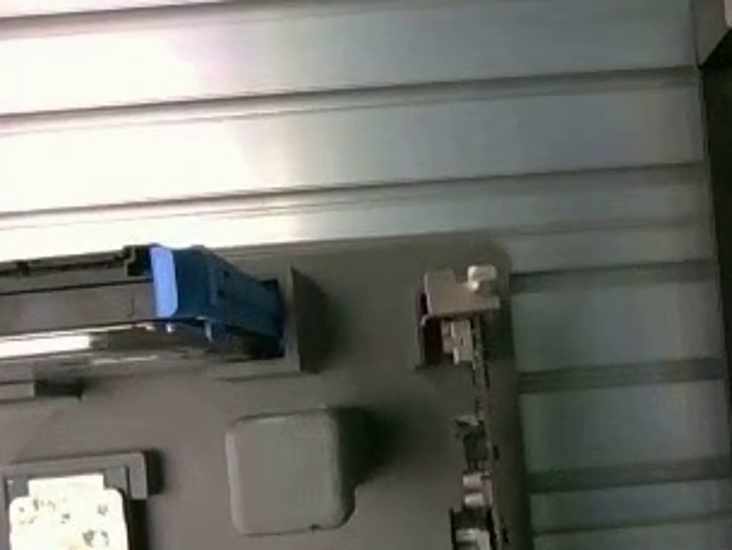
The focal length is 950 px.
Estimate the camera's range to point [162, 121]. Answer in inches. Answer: 15.7 inches
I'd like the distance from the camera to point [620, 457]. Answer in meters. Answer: 0.365 meters
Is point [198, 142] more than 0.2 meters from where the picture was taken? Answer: yes
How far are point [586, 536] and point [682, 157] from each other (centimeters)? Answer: 15.7 centimeters
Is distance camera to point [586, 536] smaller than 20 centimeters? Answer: no
